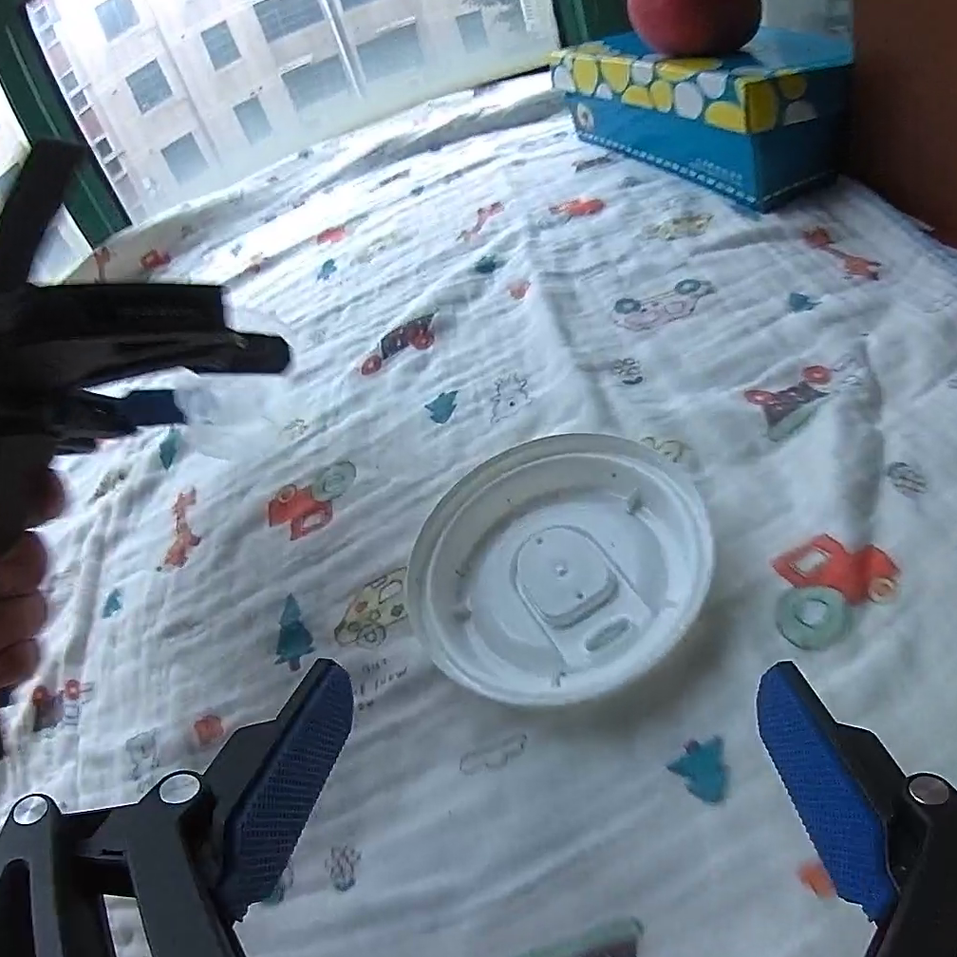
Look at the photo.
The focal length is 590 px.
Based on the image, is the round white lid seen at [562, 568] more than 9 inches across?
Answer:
Nope.
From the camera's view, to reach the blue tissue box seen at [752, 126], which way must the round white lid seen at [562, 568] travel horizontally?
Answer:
Right.
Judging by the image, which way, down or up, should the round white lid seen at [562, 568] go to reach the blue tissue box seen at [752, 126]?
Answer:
Up.
